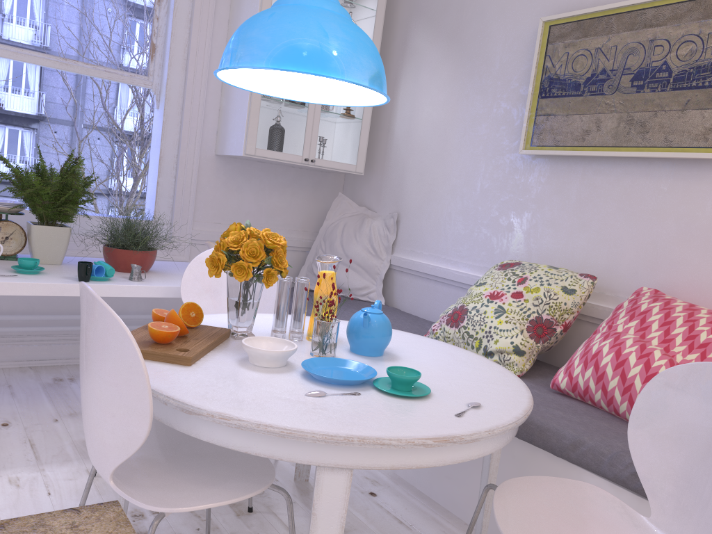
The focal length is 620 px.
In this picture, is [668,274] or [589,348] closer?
[589,348]

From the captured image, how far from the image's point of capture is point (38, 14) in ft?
10.4

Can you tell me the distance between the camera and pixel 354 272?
3779mm

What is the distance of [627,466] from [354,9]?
9.52 ft

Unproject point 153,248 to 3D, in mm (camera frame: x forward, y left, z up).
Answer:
(2876, 945, 86)

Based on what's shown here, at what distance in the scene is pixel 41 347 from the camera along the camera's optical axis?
329 cm

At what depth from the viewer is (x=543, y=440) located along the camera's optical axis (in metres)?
1.91

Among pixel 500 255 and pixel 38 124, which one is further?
pixel 38 124

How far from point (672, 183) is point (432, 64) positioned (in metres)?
1.63

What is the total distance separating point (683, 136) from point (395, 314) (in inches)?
65.7

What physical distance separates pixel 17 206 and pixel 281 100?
4.84 ft

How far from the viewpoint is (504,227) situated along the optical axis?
10.1ft

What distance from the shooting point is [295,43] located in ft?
5.68

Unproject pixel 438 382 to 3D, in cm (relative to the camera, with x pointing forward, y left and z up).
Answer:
(166, -22, -31)

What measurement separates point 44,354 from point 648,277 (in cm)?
298

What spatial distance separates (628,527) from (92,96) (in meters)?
6.35

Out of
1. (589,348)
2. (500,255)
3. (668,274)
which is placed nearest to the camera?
(589,348)

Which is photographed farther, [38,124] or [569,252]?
[38,124]

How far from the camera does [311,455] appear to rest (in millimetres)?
1222

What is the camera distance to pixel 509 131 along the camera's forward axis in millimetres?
3068

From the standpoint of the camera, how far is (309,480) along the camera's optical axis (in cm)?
236

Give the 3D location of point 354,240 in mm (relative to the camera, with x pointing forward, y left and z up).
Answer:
(3824, 6, 166)

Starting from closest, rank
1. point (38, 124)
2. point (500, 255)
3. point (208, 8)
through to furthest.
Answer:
point (500, 255), point (208, 8), point (38, 124)
